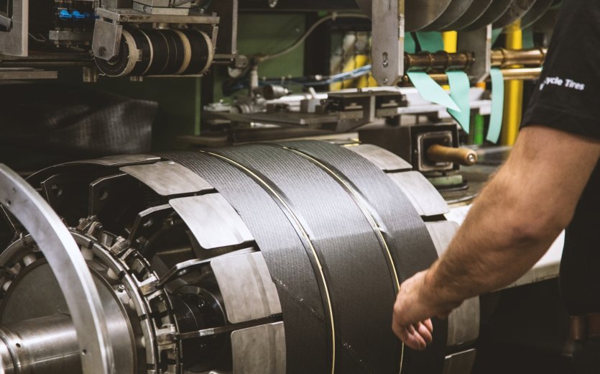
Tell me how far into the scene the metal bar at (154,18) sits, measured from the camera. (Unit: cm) Depth: 315.4 cm.
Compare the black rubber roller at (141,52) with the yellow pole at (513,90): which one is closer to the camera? It's the black rubber roller.
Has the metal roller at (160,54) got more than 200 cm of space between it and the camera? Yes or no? yes
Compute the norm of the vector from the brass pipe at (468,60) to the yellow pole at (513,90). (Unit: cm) It's about 107.9 cm.
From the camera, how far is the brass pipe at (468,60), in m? Around 3.800 m.
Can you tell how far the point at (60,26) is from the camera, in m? Looks like 3.202 m.
